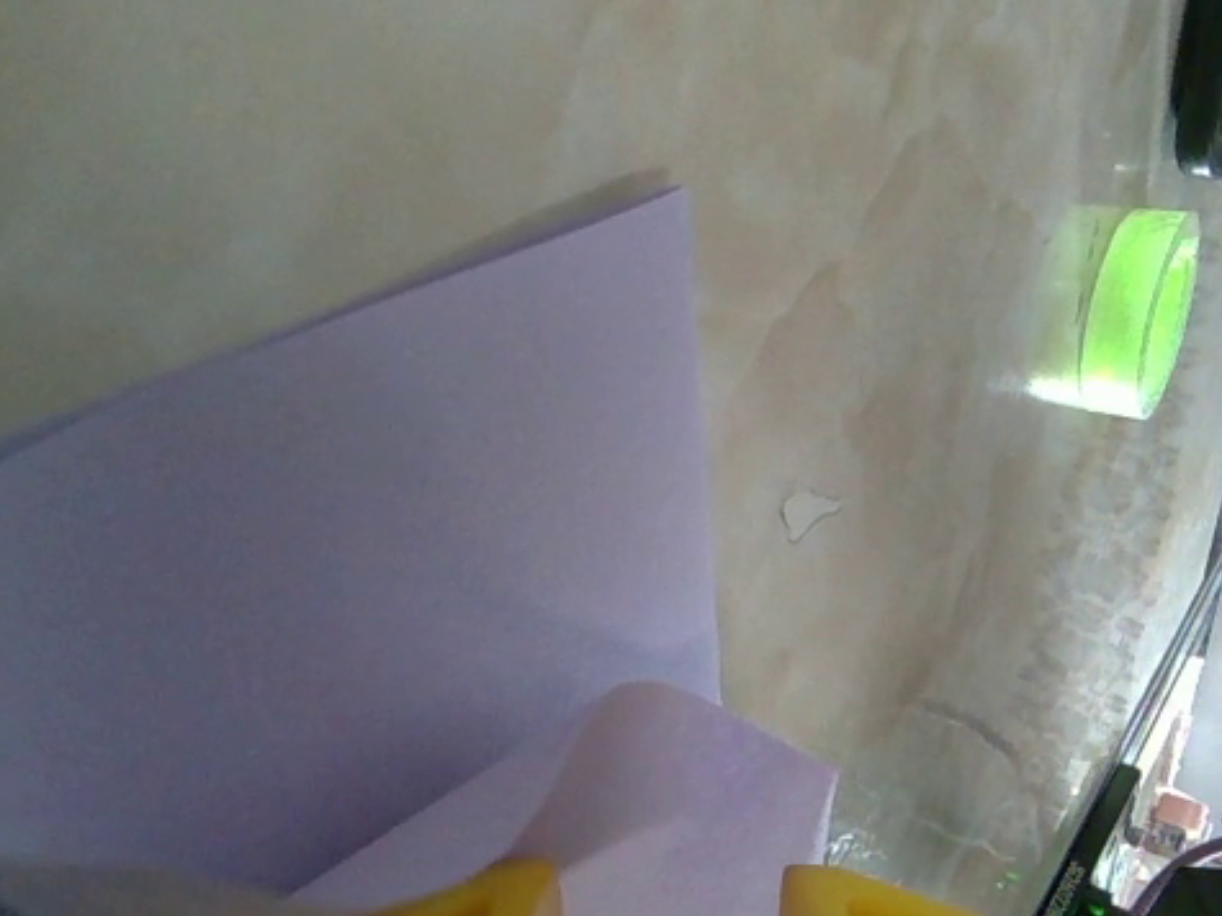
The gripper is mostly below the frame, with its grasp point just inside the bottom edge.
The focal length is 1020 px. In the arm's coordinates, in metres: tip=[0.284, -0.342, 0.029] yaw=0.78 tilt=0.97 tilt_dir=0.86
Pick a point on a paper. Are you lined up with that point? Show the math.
Paper: pixel (317, 613)
Where the gripper would land, going straight down: (587, 872)
Gap right in the picture ≈ -0.023 m
Gap up in the picture ≈ 0.035 m
Picture right, in the arm's axes = (cos(yaw), sin(yaw)) = (cos(0.78), sin(0.78)) = (0.711, 0.703)
Picture up, in the arm's axes = (-sin(yaw), cos(yaw)) = (-0.703, 0.711)
Move = gap right × picture right + gap up × picture up = -0.023 × (0.711, 0.703) + 0.035 × (-0.703, 0.711) = (-0.041, 0.009) m
New position = tip + move = (0.284, -0.342) + (-0.041, 0.009) = (0.243, -0.333) m
Length of the move = √((-0.041)² + 0.009²) = 0.042 m
Lined up (within 0.02 m)? 0.042 ≥ 0.02, so no
